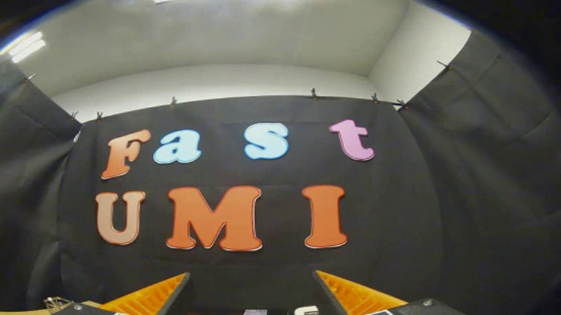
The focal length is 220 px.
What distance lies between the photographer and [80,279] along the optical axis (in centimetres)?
58.8

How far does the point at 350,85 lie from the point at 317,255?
1.626 metres

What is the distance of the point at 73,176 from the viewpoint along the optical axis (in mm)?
819

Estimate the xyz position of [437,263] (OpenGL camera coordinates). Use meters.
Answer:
(0.752, -0.497, -0.732)

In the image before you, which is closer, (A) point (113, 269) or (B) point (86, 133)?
(A) point (113, 269)

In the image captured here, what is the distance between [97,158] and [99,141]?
0.412ft

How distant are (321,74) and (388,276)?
1774mm

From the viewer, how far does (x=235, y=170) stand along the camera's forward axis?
89.3 centimetres

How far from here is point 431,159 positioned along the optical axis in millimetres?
918

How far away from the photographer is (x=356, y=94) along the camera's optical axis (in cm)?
175.8

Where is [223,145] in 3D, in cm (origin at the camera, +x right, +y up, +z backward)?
(-24.0, 6.4, -94.9)

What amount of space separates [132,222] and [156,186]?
0.688 ft

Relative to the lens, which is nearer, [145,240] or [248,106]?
[145,240]

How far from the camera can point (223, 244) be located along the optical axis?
0.748m

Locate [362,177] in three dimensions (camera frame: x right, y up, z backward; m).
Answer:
(0.351, -0.083, -0.915)

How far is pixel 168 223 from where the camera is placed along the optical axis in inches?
30.36

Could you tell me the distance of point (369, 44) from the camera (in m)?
1.619

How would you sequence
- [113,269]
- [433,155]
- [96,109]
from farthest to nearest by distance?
[96,109], [433,155], [113,269]

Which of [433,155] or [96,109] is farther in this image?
[96,109]

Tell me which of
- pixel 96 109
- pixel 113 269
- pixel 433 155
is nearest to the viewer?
pixel 113 269

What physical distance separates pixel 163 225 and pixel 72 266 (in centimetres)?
63.6

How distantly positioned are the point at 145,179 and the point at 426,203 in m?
1.272

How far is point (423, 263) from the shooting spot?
73.5 centimetres
